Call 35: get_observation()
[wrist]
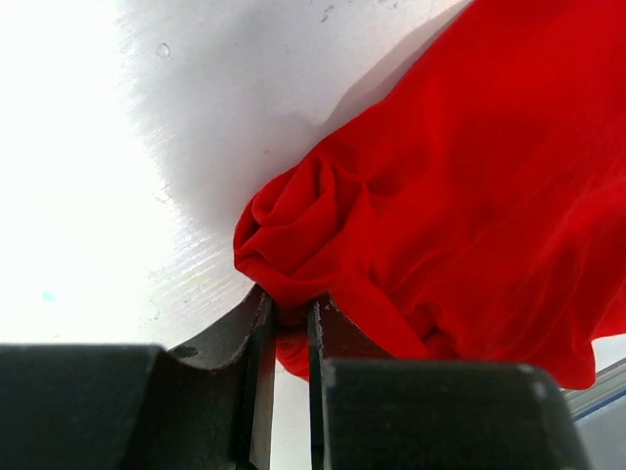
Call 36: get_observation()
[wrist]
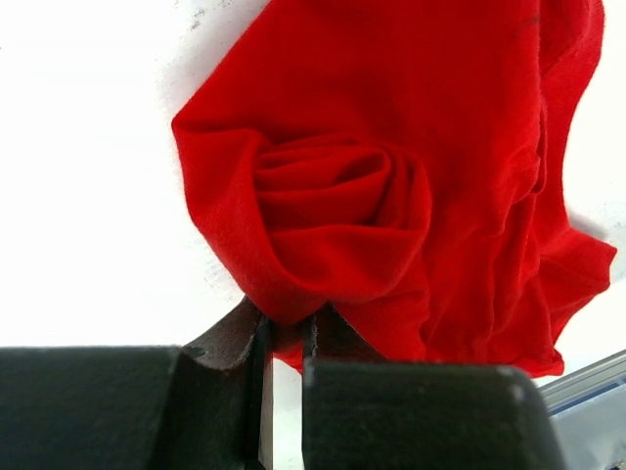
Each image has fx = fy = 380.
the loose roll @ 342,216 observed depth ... 12.6 cm
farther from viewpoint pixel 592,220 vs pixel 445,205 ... pixel 592,220
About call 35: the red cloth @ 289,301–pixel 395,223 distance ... 5.9 cm
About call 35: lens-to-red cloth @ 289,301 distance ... 13.4 cm
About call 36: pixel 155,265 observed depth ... 15.5 cm
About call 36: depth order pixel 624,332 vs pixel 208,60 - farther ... pixel 624,332
